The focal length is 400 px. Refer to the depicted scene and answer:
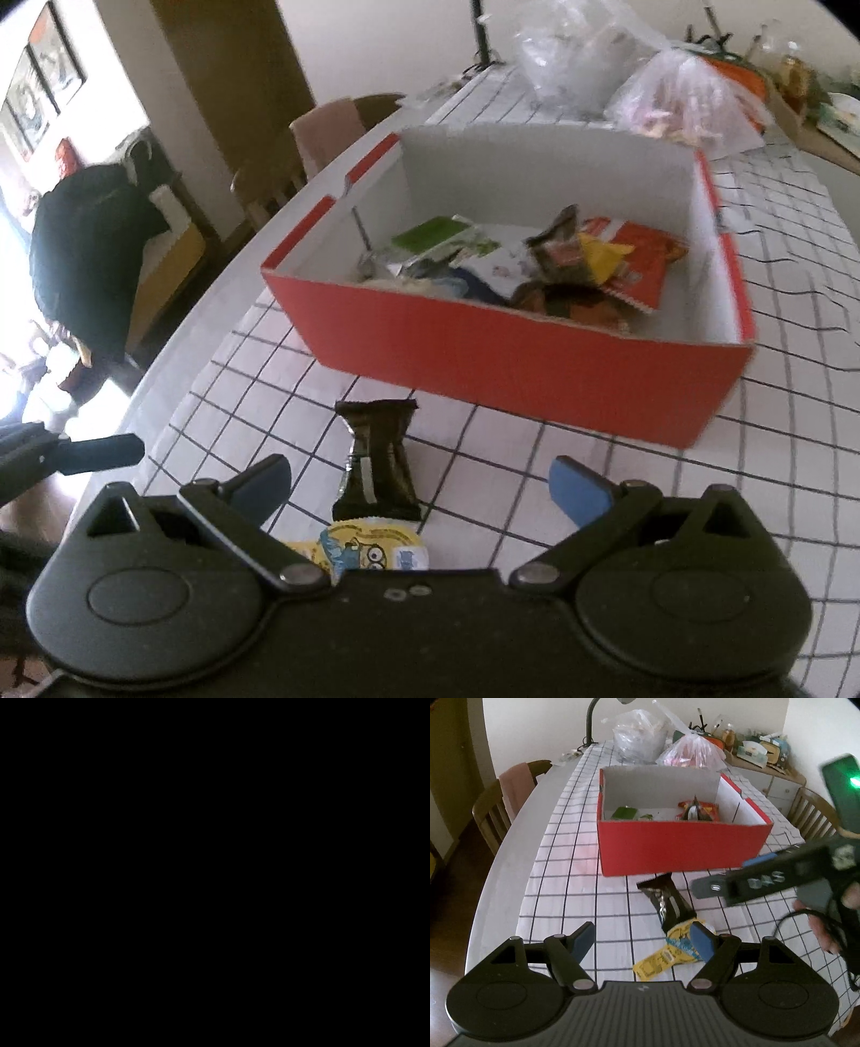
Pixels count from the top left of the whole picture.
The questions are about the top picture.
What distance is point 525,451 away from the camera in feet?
0.791

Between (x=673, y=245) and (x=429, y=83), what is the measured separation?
3.086 ft

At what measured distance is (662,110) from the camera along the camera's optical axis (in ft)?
1.232

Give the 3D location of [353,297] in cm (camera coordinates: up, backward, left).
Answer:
(3.6, -20.9, 3.7)

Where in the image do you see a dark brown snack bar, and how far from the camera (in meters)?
(378, 463), 0.229 meters

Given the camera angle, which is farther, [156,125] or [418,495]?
[156,125]

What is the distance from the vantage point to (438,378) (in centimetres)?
25.6

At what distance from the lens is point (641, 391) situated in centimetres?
18.0

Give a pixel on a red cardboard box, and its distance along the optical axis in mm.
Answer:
(516, 356), 195 mm

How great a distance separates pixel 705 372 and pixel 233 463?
31.6 cm

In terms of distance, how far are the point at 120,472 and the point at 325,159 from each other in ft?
2.411

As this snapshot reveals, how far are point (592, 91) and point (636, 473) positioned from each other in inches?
22.52

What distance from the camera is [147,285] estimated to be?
4.784ft

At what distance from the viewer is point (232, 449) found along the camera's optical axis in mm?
292

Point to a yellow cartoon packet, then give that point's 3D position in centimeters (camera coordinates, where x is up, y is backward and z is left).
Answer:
[371,549], at (-10.7, -21.4, 3.0)

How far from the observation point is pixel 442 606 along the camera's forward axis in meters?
0.050

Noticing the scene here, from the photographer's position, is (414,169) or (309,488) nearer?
(309,488)

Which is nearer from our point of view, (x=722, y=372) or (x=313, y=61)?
(x=722, y=372)

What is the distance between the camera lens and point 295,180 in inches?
31.06

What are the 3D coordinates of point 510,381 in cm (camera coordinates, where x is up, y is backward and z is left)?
(-0.9, -22.2, -4.9)
